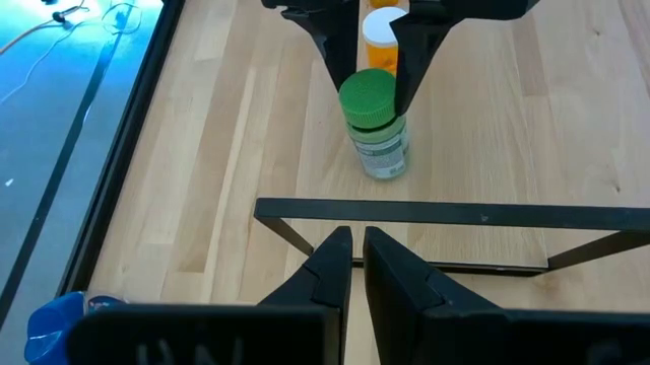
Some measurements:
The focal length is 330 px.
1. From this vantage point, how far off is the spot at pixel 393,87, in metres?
0.231
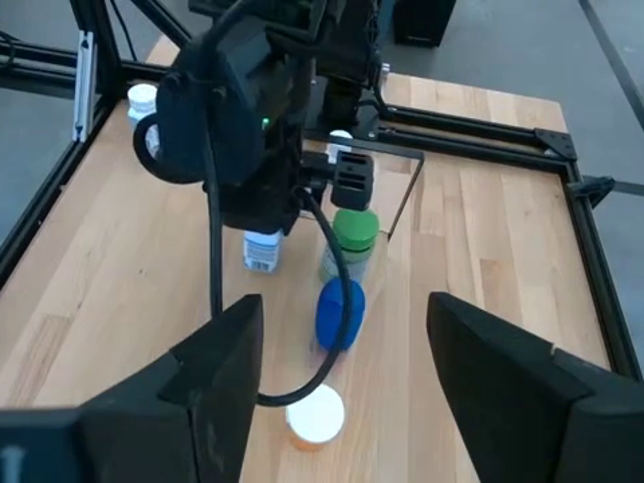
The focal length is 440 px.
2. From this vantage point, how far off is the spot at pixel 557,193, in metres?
0.676
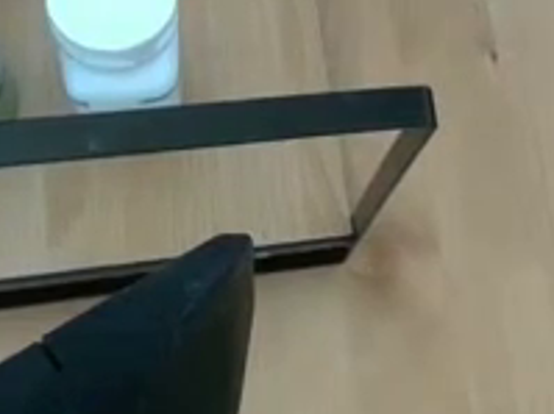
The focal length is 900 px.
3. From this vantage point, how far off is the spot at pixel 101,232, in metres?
0.346
